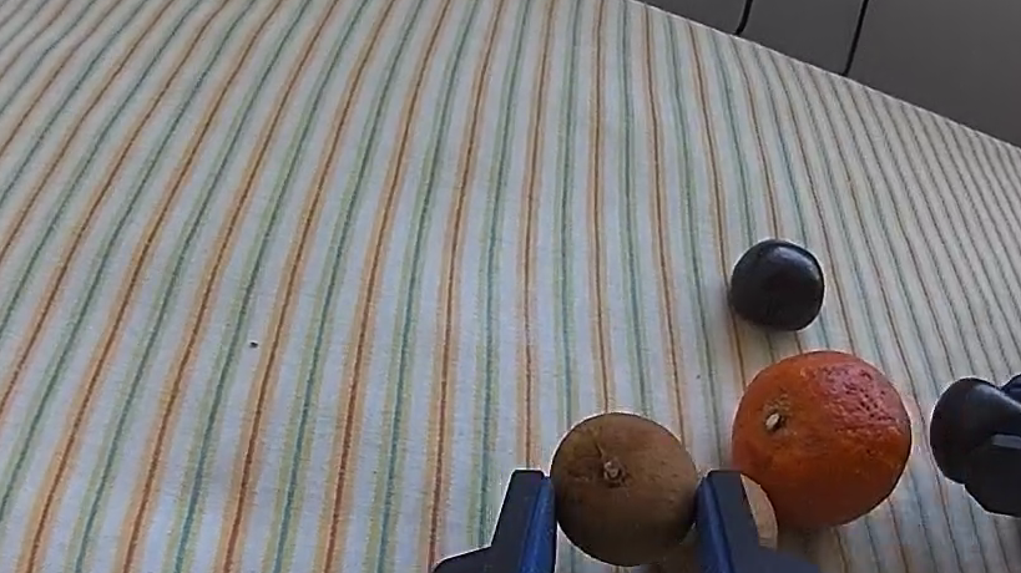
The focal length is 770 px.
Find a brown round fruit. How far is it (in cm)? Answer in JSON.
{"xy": [623, 505], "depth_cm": 11.5}
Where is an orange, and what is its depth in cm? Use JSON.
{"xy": [823, 437], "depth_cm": 14.2}
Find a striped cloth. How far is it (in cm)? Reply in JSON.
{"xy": [205, 214], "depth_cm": 15.7}
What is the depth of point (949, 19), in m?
0.461
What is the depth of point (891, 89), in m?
0.512
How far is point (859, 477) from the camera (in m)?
0.143
